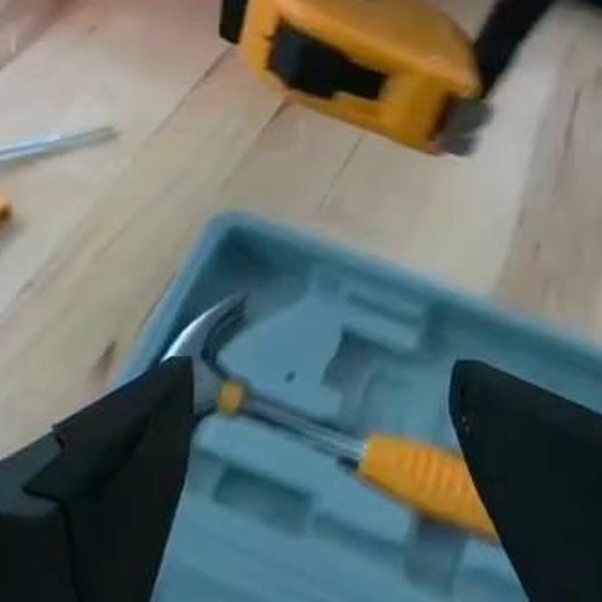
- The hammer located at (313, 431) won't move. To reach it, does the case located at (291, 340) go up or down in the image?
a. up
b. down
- b.
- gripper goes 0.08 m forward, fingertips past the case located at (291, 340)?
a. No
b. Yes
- a.
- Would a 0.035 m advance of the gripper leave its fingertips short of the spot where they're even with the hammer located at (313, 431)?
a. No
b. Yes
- b.
